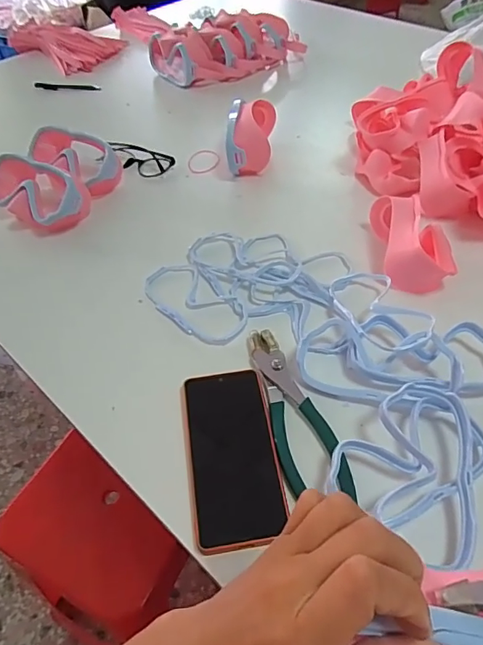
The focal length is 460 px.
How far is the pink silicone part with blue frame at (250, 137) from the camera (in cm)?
72.3
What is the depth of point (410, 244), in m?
0.532
